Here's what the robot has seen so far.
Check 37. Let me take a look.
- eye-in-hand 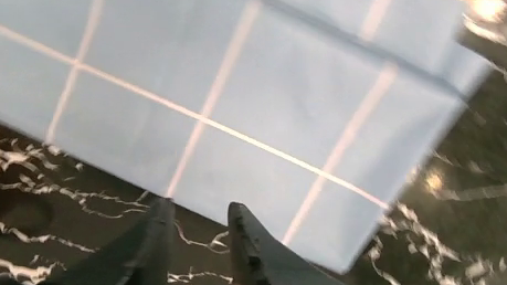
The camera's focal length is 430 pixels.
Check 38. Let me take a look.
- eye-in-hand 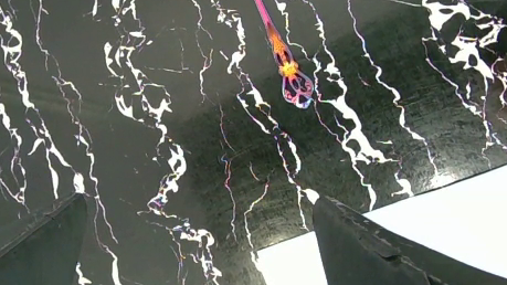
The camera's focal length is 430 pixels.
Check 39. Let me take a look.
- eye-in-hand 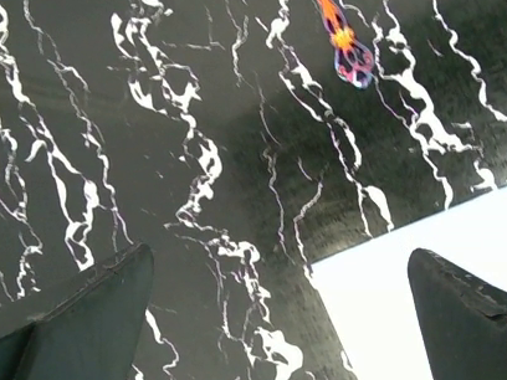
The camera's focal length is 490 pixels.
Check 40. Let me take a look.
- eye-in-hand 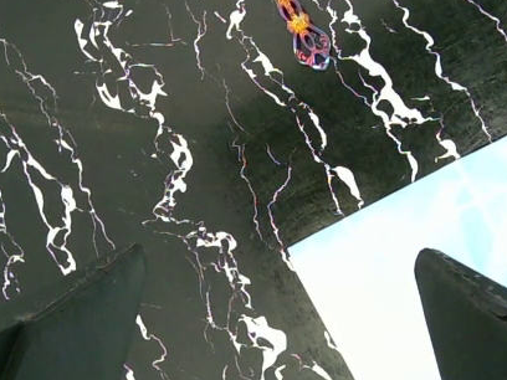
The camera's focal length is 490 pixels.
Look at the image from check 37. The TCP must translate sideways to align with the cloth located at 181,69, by 13 mm to the left.
